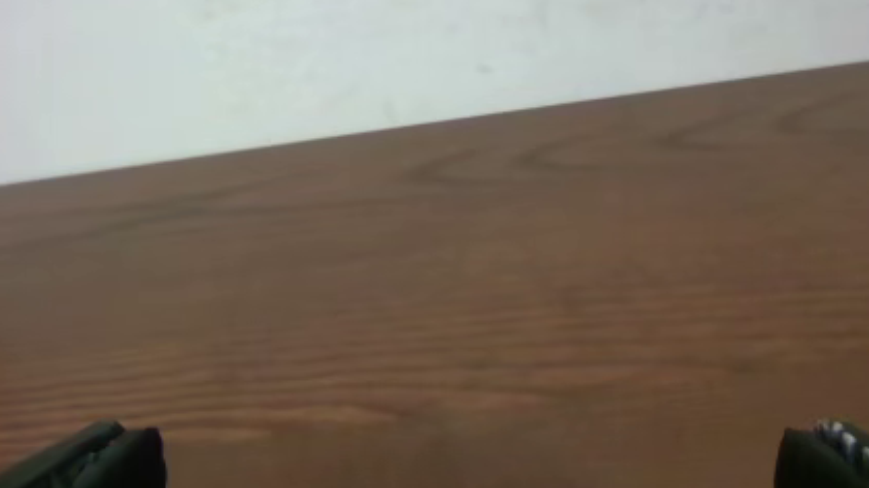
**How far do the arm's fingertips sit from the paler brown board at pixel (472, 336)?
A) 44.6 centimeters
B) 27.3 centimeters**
B) 27.3 centimeters

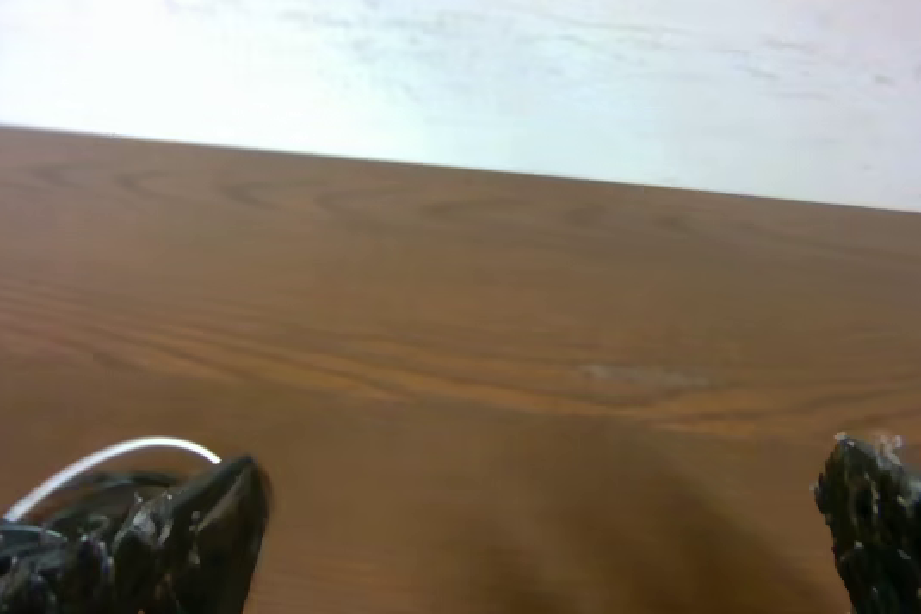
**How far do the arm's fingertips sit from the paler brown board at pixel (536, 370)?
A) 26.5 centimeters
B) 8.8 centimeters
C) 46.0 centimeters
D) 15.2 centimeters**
A) 26.5 centimeters

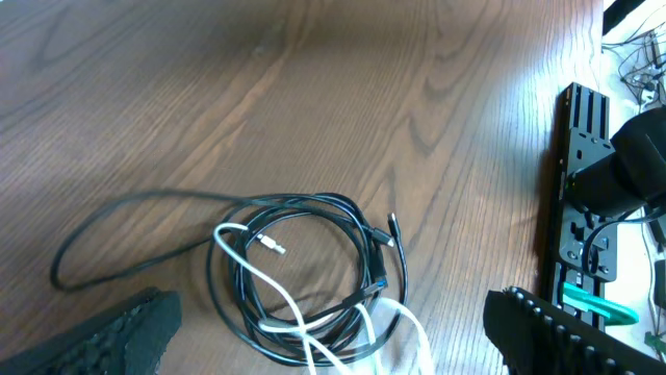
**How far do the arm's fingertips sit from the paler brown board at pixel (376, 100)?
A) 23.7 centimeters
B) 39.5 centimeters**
B) 39.5 centimeters

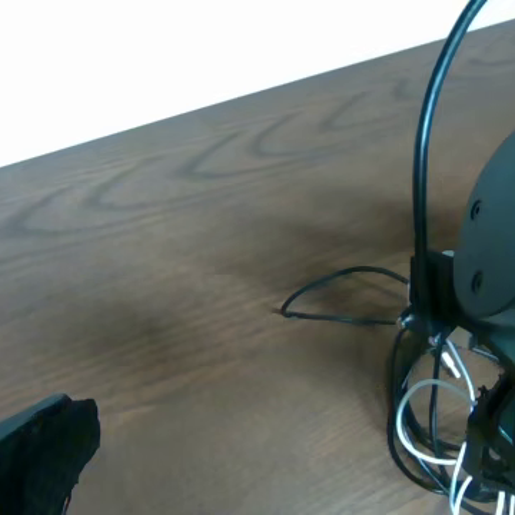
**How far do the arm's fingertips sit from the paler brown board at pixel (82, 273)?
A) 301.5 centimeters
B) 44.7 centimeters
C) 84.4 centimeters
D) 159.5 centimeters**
B) 44.7 centimeters

